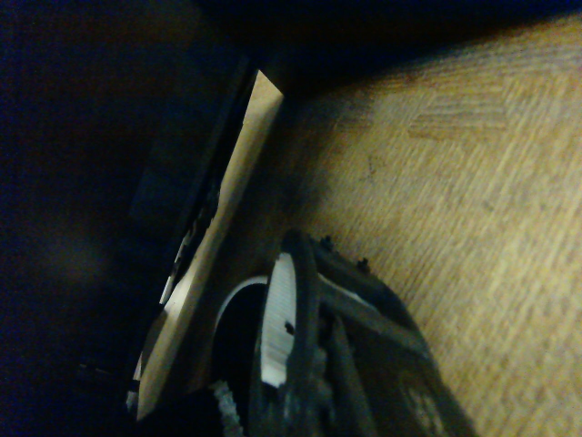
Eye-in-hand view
What's the distance from my viewpoint to the spot at pixel 427,336? I need it in cm. Round it.
That's 7 cm.
I want to know how far the spot at pixel 387,32 is from the camera. I need it in cm. Round it.
The depth is 12 cm.
Pick the nearer of the spot at pixel 293,130 and the spot at pixel 371,261.
The spot at pixel 371,261 is in front.
